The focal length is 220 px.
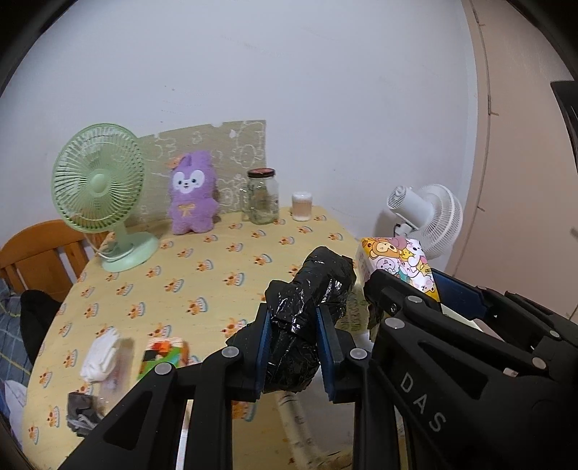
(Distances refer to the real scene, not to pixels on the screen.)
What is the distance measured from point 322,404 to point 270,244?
13.89 inches

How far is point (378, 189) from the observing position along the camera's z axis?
30.10 inches

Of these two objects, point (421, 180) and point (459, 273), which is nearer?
point (421, 180)

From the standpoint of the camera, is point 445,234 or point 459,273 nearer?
point 445,234

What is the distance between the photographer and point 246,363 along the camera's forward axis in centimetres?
7.2

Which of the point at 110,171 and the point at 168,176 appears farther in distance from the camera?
the point at 168,176

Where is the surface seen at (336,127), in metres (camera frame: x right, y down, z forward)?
(0.139, -0.394, 0.611)

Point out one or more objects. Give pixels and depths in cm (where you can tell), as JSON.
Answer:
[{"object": "small lidded cup", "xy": [302, 206], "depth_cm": 58.4}, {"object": "colourful small box", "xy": [164, 356], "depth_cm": 21.1}, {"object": "black plastic bag roll", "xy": [307, 311], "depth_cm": 10.8}, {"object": "green desk fan", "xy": [101, 195]}, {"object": "wooden chair", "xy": [40, 253]}, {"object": "glass jar", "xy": [262, 197]}]

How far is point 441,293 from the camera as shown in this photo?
4.67 inches

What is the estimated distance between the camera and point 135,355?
22.9 centimetres

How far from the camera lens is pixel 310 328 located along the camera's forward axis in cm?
10.5

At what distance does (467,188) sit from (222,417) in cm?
130.5

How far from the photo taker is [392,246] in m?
0.143

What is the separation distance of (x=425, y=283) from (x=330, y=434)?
0.554ft

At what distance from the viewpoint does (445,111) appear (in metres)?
0.651

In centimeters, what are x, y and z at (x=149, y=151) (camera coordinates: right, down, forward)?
(-40.5, -28.9, 48.8)

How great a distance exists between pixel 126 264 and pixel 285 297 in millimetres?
471

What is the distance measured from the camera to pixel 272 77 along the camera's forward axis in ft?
1.591
